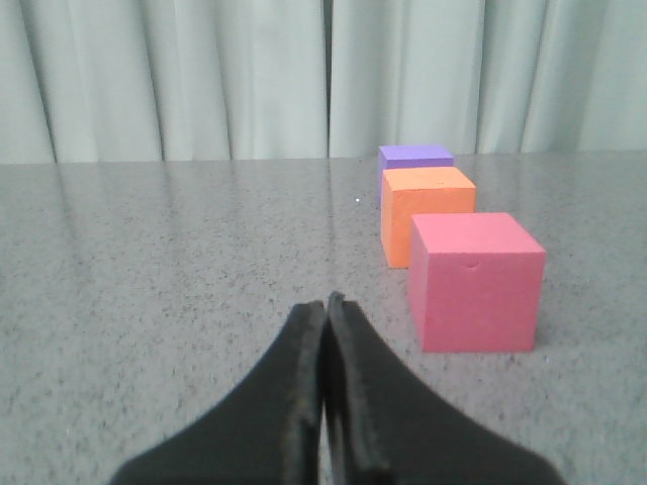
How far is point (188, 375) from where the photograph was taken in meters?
0.26

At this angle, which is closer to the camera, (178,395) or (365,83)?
(178,395)

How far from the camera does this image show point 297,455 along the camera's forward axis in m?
0.06

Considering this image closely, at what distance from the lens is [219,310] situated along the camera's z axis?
32.3cm

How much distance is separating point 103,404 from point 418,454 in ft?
0.73

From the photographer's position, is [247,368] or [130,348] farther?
[130,348]

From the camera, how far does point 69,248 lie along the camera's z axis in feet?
1.40

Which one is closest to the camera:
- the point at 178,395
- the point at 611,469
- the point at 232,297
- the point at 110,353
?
the point at 611,469

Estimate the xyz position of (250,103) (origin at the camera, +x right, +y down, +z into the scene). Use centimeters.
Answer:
(-10.5, -16.5, 70.2)

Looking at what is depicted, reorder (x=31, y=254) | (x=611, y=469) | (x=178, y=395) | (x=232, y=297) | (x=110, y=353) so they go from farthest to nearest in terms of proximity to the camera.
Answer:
1. (x=31, y=254)
2. (x=232, y=297)
3. (x=110, y=353)
4. (x=178, y=395)
5. (x=611, y=469)

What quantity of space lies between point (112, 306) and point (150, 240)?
0.12 metres

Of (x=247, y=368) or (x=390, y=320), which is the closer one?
(x=247, y=368)

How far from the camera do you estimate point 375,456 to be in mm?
61

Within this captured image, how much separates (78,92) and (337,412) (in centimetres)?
72.8

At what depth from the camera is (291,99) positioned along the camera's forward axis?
696 mm

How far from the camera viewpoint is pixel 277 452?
0.200 feet

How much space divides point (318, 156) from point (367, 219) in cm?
26.8

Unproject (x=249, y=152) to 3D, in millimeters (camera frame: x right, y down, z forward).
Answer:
(-110, -100, 727)

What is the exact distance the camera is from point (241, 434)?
65 mm

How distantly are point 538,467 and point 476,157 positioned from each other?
0.68 metres

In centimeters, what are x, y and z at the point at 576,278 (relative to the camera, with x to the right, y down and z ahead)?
(17.8, 4.1, 35.3)

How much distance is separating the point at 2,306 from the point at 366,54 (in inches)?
20.58

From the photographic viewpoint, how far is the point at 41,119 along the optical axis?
70.5cm
